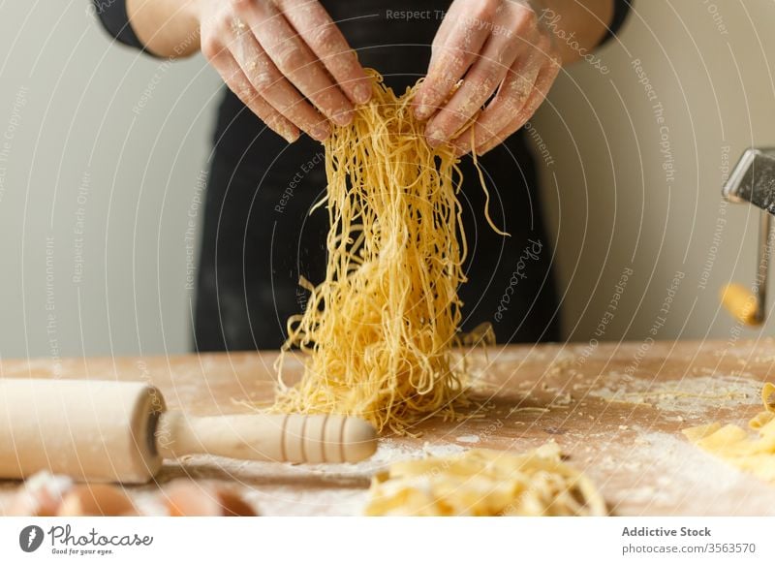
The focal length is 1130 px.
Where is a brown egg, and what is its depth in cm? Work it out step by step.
Position in the image: (203, 500)
Opposite edges: (161, 494), (252, 508)
Span in pixels = √((252 - 161)² + (508 - 494)²) = 92 px
Physical span ≈ 5.4 cm
Distance = focal length · physical span / span in pixels = 1130 · 5.4 / 92 = 66.3 cm
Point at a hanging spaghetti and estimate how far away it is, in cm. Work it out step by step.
Position in the image: (386, 277)
Opposite edges: (374, 423), (380, 77)
Span in pixels = √((380 - 374)² + (423 - 77)²) = 346 px
Physical span ≈ 23.9 cm
Distance = focal length · physical span / span in pixels = 1130 · 23.9 / 346 = 78.1 cm
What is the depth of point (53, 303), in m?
1.03
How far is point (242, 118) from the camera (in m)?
0.95
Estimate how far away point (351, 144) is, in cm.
76.6
